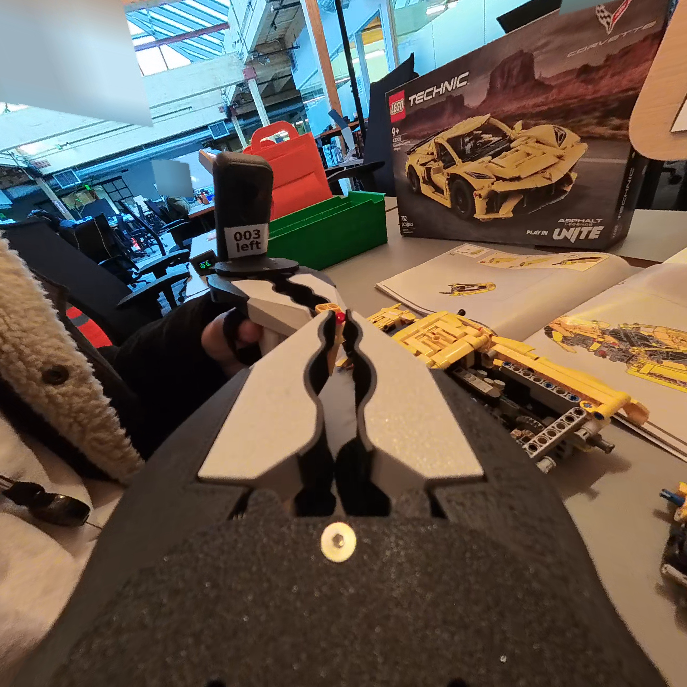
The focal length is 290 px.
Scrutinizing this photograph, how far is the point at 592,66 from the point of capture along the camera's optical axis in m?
0.316

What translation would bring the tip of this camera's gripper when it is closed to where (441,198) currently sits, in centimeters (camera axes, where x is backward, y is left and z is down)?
(-39.0, -18.4, -25.7)

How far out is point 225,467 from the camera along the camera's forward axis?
0.066m

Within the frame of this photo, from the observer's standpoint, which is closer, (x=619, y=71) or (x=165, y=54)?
(x=619, y=71)

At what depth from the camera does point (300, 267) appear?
0.268 m

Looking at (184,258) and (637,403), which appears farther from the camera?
(184,258)

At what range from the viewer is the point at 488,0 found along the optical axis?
343.1 centimetres

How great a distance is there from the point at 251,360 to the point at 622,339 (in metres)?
0.322

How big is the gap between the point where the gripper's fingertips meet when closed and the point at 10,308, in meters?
0.215

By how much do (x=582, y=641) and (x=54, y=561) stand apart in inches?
10.70

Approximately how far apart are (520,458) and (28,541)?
27.3 centimetres

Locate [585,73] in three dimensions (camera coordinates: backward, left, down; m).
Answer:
(-0.322, -0.271, -0.302)

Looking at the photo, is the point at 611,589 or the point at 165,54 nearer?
the point at 611,589

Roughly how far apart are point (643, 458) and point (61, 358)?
400mm

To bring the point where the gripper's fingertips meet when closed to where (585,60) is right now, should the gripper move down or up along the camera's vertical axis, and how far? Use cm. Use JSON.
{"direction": "up", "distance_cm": 29.7}

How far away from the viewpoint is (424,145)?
519mm

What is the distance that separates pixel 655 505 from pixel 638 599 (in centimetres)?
5.5

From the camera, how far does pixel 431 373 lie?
0.305 ft

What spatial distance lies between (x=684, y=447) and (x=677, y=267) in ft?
0.658

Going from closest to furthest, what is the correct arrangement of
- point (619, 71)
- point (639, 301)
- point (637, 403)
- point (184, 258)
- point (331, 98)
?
point (637, 403) < point (639, 301) < point (619, 71) < point (184, 258) < point (331, 98)

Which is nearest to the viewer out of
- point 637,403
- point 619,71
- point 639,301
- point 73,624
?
point 73,624

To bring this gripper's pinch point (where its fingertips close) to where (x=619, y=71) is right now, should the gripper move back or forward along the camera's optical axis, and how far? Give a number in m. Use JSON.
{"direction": "forward", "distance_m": 0.151}

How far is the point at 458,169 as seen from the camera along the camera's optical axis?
0.489m

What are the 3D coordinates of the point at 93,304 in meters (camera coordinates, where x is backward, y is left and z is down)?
(-0.940, 0.815, -0.128)

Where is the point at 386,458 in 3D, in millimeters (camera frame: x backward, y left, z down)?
(-68, -10, 27)

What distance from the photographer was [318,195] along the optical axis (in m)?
1.110

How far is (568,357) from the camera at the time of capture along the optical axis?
250 mm
